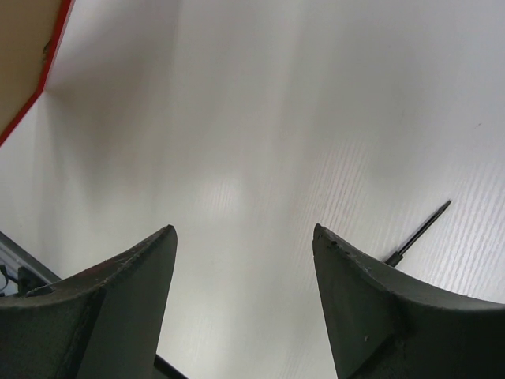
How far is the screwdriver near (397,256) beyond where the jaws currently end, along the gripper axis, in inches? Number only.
2.5
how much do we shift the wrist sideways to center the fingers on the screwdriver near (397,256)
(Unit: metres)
0.144 right
